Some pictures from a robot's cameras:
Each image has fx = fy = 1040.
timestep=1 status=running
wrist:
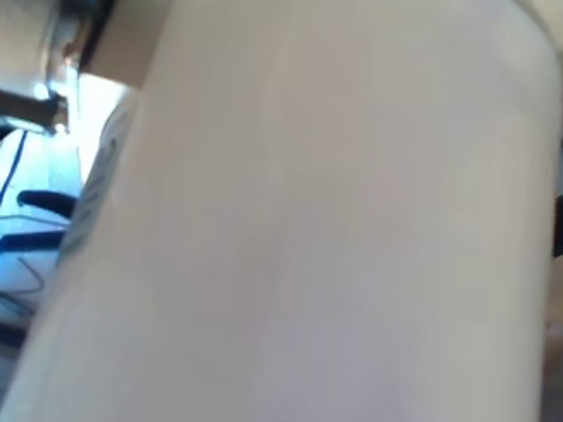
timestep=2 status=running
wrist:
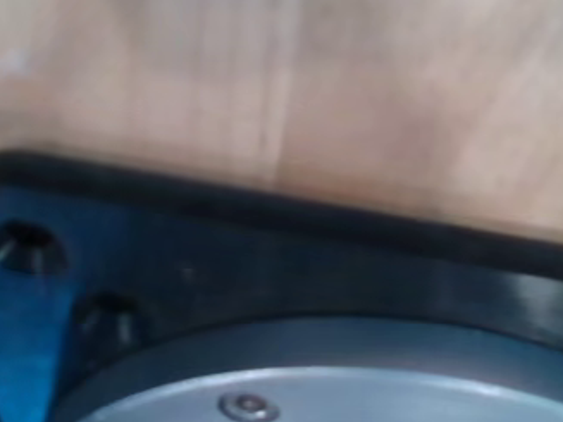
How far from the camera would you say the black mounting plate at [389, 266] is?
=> 5.4in
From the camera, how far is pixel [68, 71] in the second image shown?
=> 4.8in
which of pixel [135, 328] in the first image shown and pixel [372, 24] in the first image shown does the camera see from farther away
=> Pixel [372, 24] in the first image shown
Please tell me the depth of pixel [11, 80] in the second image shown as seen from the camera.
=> 4.9in
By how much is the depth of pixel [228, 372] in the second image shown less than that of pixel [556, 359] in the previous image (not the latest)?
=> 8.8in
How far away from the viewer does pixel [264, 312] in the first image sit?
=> 6.0in
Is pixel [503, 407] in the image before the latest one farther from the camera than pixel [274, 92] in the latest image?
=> Yes
